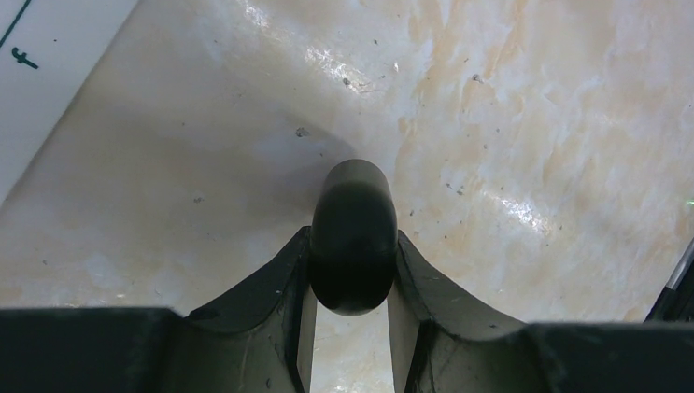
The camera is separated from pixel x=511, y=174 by 20.2 centimeters.
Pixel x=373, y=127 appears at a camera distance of 16.2 centimeters.
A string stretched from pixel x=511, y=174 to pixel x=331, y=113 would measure 10.3 centimeters.
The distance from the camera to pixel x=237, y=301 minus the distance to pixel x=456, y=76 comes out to -9.2 centimeters.
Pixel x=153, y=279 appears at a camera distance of 14.2 centimeters.
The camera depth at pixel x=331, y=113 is 15.3 centimeters.
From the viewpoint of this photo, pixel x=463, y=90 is 17.6 centimeters away.
